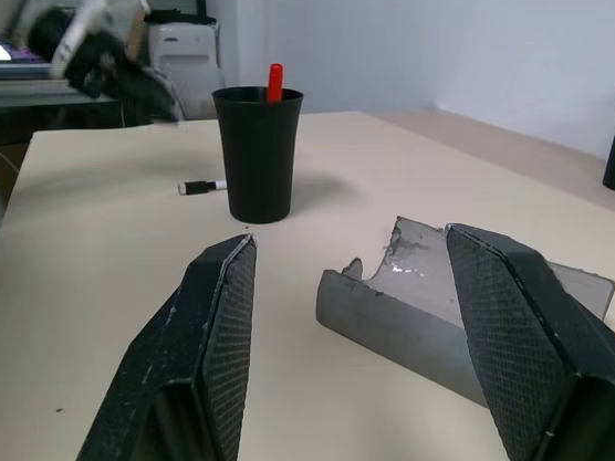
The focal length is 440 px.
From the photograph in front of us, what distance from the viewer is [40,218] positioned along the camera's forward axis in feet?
1.325

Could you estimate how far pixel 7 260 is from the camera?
1.126 feet

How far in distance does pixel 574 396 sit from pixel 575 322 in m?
0.011

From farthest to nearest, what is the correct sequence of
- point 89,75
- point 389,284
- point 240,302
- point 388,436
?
point 89,75, point 389,284, point 388,436, point 240,302

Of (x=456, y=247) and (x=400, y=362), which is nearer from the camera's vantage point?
(x=456, y=247)

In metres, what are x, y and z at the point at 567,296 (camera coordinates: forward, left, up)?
(0.068, -0.040, -0.010)

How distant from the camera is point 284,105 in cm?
36.3

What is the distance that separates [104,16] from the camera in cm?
40.0

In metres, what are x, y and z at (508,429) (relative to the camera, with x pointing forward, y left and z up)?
(0.074, -0.034, -0.034)

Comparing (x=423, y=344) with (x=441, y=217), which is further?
(x=441, y=217)

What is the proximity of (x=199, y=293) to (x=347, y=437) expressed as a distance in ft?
0.557

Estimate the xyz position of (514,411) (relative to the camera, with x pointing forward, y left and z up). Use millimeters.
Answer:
(71, -34, -30)

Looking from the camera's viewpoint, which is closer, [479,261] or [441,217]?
[479,261]

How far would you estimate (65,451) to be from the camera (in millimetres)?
201

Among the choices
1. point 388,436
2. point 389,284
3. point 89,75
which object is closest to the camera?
point 388,436

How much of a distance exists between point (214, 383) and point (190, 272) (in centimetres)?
2.0

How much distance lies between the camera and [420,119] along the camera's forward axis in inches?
32.31

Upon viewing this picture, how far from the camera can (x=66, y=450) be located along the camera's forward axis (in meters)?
0.201

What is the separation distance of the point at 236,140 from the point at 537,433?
0.334 m

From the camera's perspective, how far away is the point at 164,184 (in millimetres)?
482

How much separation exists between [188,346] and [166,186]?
1.444 feet

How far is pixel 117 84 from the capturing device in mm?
422

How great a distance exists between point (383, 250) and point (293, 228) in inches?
3.38
